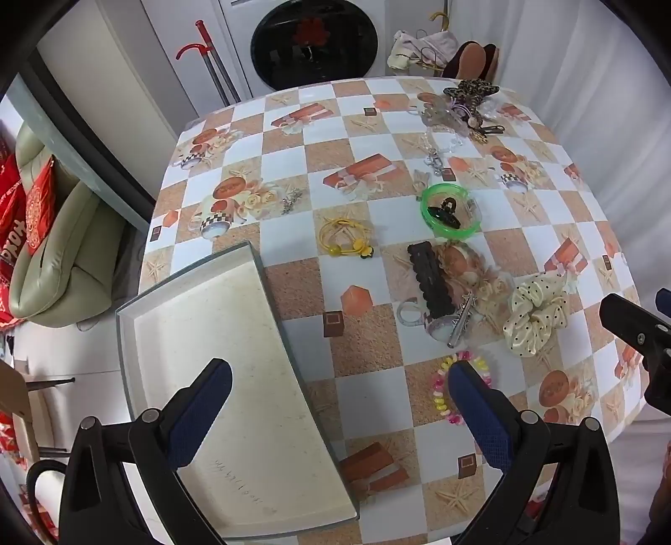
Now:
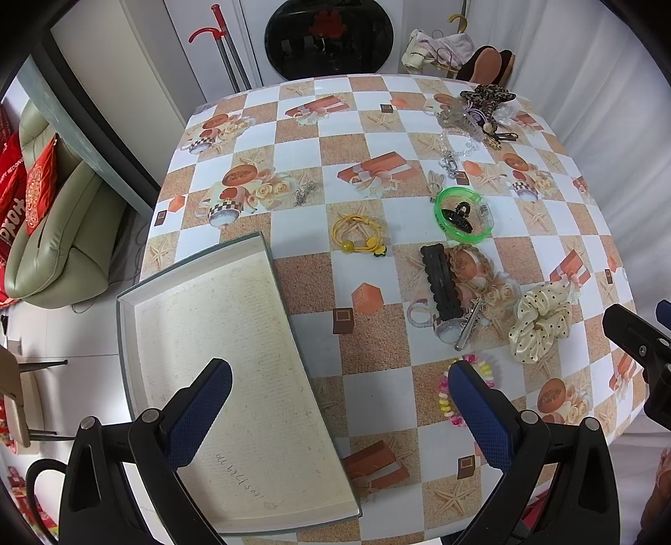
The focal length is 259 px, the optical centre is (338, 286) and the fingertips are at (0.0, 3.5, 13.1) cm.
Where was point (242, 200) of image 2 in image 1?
[232, 212]
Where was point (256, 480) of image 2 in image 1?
[254, 485]
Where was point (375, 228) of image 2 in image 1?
[361, 231]
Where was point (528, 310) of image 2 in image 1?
[522, 302]
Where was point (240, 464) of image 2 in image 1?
[238, 470]
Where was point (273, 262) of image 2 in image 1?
[263, 270]
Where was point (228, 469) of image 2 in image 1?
[227, 475]
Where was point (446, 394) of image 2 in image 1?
[442, 392]
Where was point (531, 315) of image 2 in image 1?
[525, 307]
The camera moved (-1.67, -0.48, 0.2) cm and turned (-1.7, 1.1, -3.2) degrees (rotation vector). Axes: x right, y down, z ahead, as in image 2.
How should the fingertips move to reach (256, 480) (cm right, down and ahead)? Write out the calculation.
Same point in image 1: (254, 485)
Lens distortion: too large to triangulate
Estimated depth: about 19.7 cm
Right of the camera: about -8.2 cm
Down from the camera: about 19.5 cm
Offset = (right, down, depth) - fingertips = (-8.2, 19.5, 19.7) - (0.0, 3.5, 13.1) = (-8.2, 16.0, 6.6) cm
Is that point where the fingertips would close? no
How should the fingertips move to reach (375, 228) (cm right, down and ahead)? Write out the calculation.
Same point in image 1: (361, 231)
Lens distortion: small
With the camera's turn undone = (361, 231) rotated by (1.7, -1.1, 3.2) degrees = (359, 224)
Shift in x = 359 - 375 = -16 px
Pixels from centre = 359 - 338 = 21 px
Depth = (focal length * move right - pixels from centre * move ahead) / shift = (259 * (-1.67) - 21 * 0.2) / (-16) = (-432.53 - 4.2) / (-16) = -436.73 / (-16) = 27.3 cm
Right of the camera = (x - centre x) * depth / focal length = (375 - 338) * 27.3 / 259 = 3.9 cm
Down from the camera = (y - centre y) * depth / focal length = (228 - 286) * 27.3 / 259 = -6.1 cm
Offset = (right, down, depth) - fingertips = (3.9, -6.1, 27.3) - (0.0, 3.5, 13.1) = (3.9, -9.6, 14.2) cm
Is that point where the fingertips would close? no
